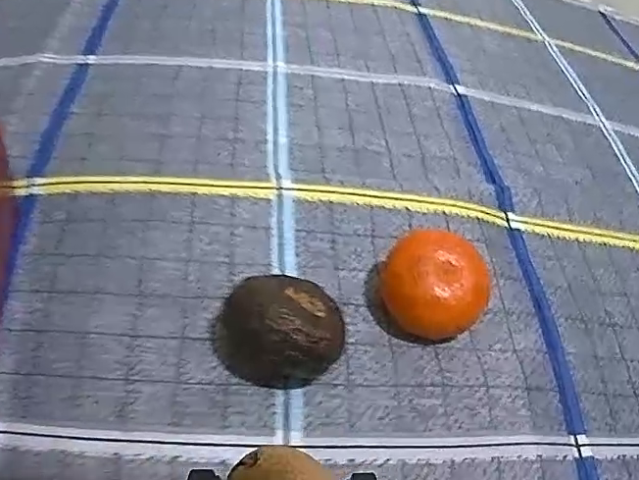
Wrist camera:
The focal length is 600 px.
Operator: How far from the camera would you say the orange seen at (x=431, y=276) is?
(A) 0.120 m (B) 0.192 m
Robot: B
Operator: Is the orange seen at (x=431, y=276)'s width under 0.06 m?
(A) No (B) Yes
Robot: B
